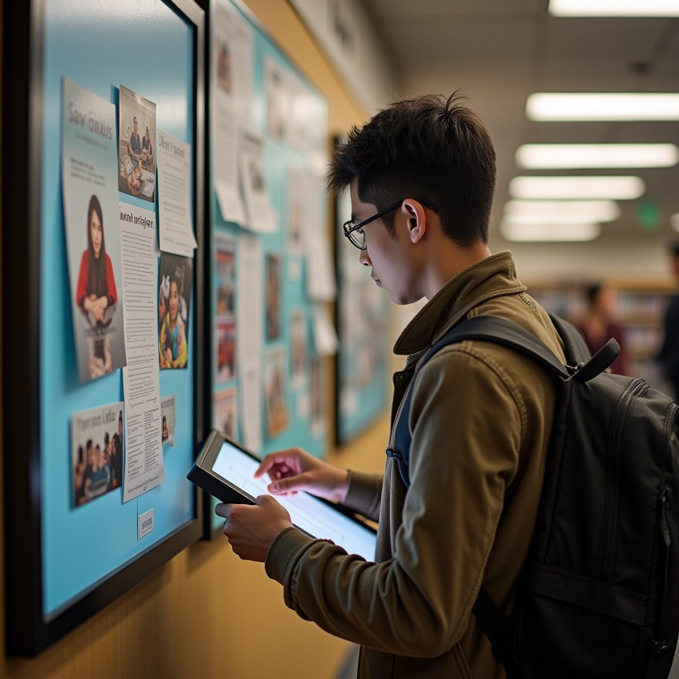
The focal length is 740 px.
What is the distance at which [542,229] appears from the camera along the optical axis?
988 cm

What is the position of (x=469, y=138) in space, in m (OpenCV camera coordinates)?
(0.20, -0.31, 1.13)

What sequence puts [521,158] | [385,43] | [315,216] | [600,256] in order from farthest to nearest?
1. [600,256]
2. [521,158]
3. [385,43]
4. [315,216]

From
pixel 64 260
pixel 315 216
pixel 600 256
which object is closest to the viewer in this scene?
pixel 64 260

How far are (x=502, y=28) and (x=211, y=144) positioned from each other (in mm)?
2300

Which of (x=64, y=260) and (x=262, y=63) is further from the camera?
(x=262, y=63)

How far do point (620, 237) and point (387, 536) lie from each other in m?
11.0

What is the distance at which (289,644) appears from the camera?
7.11ft

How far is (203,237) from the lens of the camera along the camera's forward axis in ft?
4.84

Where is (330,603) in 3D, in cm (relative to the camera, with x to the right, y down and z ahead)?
(-1, 34, 97)

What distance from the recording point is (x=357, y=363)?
3.24 meters

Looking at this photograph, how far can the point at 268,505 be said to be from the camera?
1116 mm

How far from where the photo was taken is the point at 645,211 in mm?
8242

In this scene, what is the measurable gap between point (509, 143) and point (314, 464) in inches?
186

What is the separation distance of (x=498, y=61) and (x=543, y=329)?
3.08m

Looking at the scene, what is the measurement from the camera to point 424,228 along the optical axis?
1132 millimetres

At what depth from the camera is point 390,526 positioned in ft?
3.51

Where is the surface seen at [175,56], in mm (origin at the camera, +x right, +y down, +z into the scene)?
(-289, -499, 1308)

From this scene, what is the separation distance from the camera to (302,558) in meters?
1.01

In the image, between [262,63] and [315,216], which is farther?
[315,216]

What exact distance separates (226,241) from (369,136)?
20.5 inches

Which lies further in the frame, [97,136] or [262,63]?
[262,63]

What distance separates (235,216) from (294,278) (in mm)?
594
